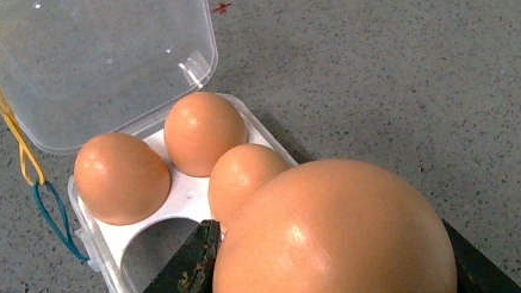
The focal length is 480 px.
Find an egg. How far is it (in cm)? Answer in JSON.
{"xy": [333, 285], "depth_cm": 6.9}
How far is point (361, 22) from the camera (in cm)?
36.6
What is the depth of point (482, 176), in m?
0.256
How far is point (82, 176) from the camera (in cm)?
21.4
